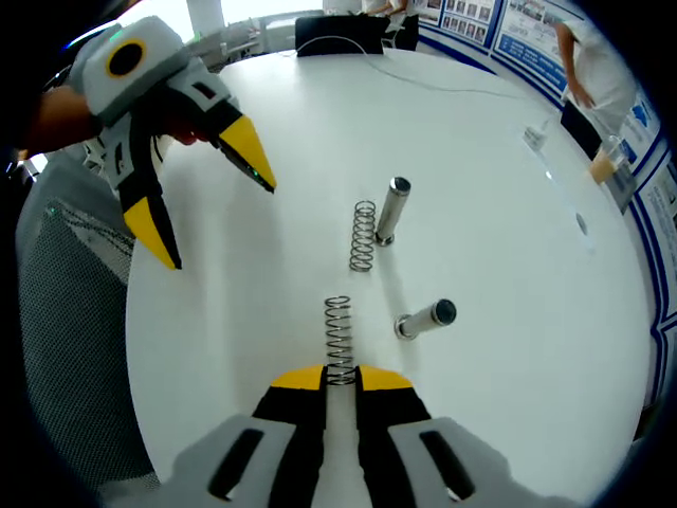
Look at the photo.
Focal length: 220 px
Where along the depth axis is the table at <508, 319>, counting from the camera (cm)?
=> Around 14.0 cm.
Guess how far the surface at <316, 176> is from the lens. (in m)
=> Around 0.187 m.
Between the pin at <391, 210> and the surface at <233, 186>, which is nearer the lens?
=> The pin at <391, 210>.
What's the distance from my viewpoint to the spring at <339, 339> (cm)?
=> Around 13.5 cm.
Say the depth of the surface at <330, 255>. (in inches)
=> Around 6.2 in.
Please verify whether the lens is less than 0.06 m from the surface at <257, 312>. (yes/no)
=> No.
